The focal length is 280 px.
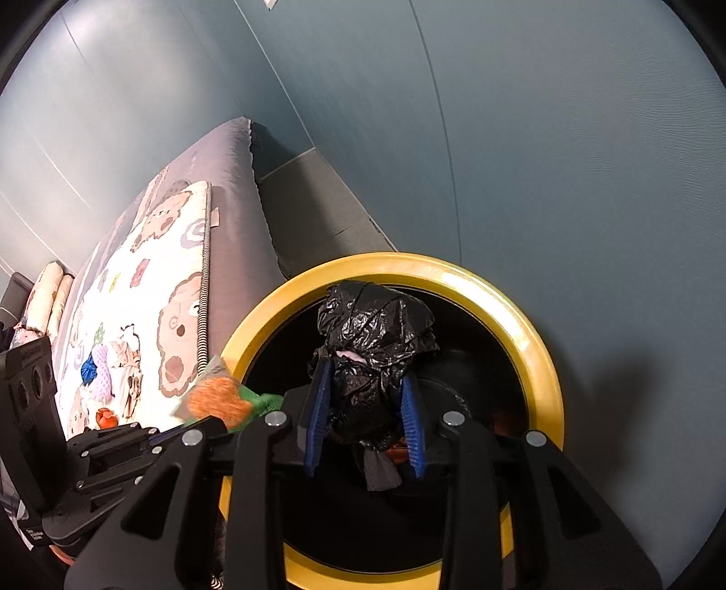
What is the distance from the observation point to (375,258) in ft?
0.76

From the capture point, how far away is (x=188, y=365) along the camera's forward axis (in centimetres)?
28.0

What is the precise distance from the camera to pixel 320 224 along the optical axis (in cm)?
114.6

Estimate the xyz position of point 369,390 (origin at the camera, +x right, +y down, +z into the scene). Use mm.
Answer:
(2, 39, 107)

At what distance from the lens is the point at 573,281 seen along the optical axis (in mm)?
185

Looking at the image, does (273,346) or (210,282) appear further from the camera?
(210,282)

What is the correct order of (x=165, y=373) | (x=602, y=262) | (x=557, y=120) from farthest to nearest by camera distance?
(x=165, y=373), (x=602, y=262), (x=557, y=120)

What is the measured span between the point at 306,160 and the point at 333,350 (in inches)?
65.18

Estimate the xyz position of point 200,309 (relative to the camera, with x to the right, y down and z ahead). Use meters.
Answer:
(-0.227, 0.021, 0.336)

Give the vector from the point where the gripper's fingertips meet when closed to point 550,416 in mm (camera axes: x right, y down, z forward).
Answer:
(112, 39, 1)

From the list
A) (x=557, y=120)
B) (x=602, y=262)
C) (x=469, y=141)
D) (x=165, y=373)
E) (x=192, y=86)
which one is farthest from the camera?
(x=192, y=86)

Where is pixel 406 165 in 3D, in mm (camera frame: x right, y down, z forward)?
(68, -208, 417)

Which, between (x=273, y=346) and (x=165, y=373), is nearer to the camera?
(x=273, y=346)

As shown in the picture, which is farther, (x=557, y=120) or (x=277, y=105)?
(x=277, y=105)

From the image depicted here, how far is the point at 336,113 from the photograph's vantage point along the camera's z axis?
2.039ft

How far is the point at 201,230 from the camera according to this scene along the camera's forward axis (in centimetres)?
45.9

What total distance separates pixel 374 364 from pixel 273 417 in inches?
1.86

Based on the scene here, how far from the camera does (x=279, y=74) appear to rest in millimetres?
1066

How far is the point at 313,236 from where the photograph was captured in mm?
1123

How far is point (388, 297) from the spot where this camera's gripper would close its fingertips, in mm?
37

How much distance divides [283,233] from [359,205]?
1.200 feet

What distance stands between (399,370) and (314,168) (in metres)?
1.54

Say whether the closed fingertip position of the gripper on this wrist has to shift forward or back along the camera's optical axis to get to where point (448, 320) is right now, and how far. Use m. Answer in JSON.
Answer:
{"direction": "forward", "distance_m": 0.095}

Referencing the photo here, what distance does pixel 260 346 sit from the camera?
238 millimetres

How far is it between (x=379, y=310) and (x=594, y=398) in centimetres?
26.6

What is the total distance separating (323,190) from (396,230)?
66.8cm

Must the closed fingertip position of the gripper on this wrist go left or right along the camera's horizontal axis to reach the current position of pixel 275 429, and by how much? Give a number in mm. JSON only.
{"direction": "left", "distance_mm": 28}
